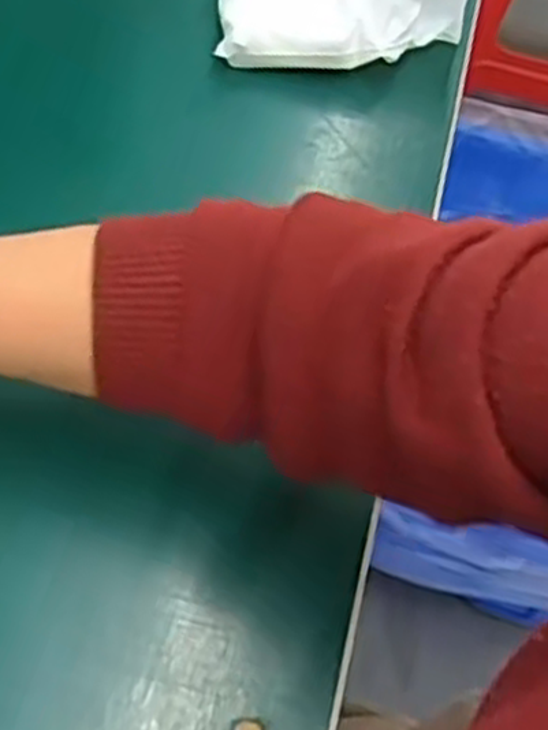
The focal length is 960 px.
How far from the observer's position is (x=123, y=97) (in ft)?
2.439

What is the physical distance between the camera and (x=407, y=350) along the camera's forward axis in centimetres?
30.7

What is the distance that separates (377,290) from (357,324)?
0.013 metres

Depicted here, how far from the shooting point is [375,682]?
1.085 meters

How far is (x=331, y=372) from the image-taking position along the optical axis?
1.063ft

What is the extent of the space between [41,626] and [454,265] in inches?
8.50

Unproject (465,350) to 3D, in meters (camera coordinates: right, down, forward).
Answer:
(0.055, -0.006, 0.293)

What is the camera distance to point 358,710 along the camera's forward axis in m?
0.542

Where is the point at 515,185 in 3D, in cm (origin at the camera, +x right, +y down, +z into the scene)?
(36.1, -27.6, 148.7)

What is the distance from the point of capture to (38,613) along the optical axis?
0.394 m

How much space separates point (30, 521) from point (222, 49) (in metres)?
0.330

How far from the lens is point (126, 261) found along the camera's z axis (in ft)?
1.148

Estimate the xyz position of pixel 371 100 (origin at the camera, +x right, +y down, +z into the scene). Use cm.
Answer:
(6.5, -17.6, 63.3)

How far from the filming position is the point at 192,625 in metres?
0.399

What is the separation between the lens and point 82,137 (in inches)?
30.21
